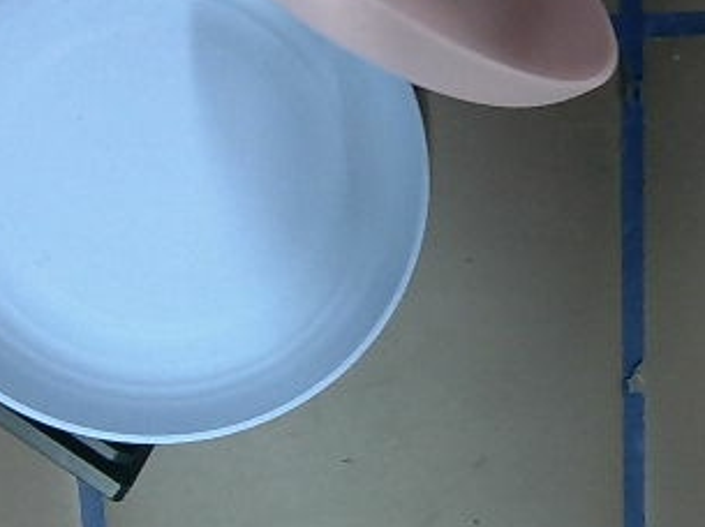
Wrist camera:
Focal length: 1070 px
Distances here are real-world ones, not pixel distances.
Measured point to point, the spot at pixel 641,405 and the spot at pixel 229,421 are 18.8 cm apart.
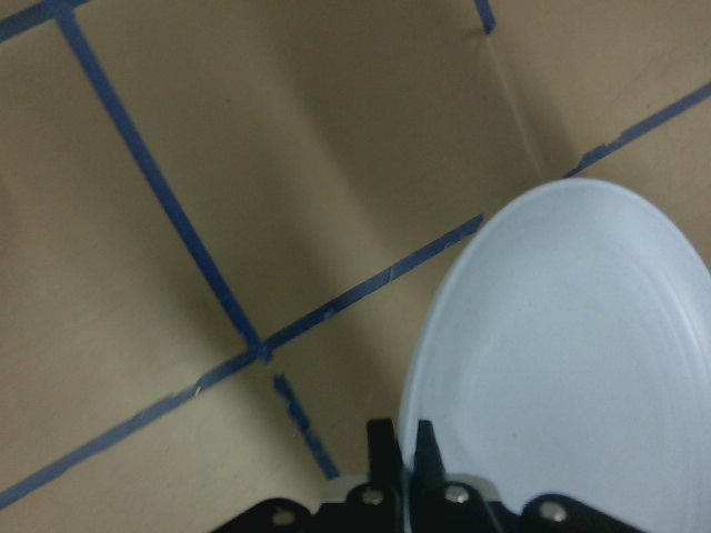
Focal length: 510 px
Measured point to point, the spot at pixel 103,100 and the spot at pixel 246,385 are 20.0 cm apart.
